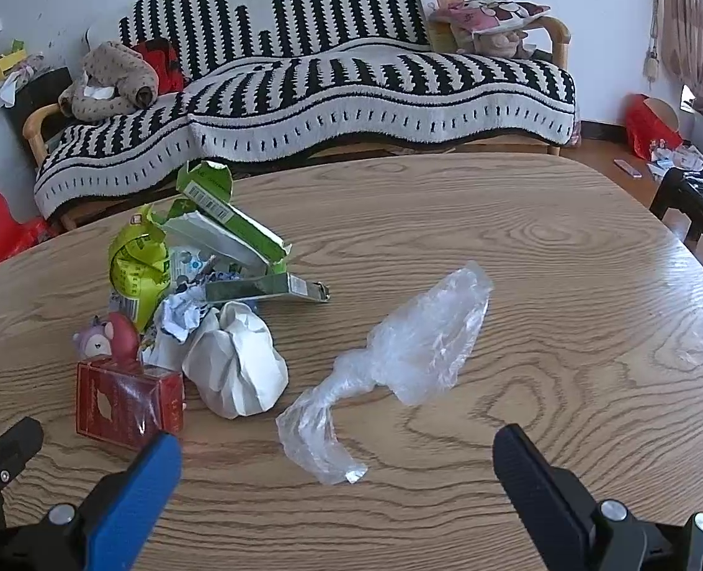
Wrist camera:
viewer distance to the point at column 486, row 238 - 356 mm
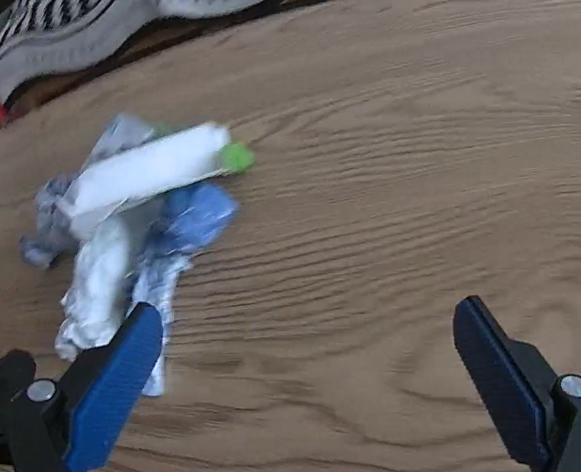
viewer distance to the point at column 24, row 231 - 319 mm
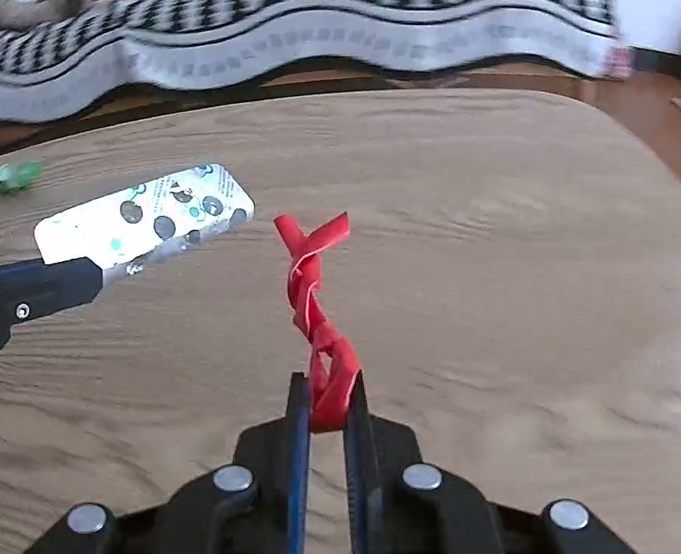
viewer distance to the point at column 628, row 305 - 253 mm
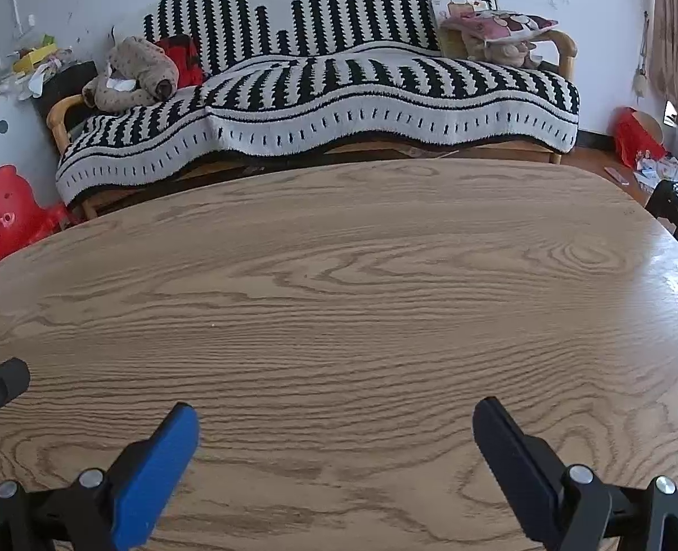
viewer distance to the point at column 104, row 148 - 793 mm
